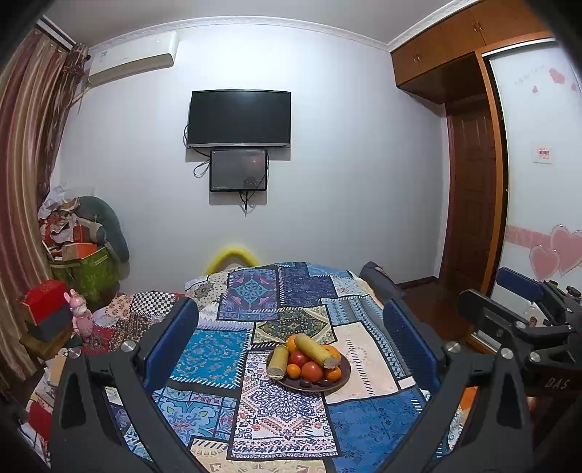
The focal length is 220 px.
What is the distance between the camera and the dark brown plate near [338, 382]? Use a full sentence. From the viewpoint of this photo, the dark brown plate near [338, 382] is 0.39 m away.
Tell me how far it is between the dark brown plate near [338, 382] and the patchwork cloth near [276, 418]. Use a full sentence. The dark brown plate near [338, 382] and the patchwork cloth near [276, 418] are 0.16 m apart.
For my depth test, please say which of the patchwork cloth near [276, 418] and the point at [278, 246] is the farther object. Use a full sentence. From the camera's viewpoint, the farther of the patchwork cloth near [276, 418] and the point at [278, 246] is the point at [278, 246].
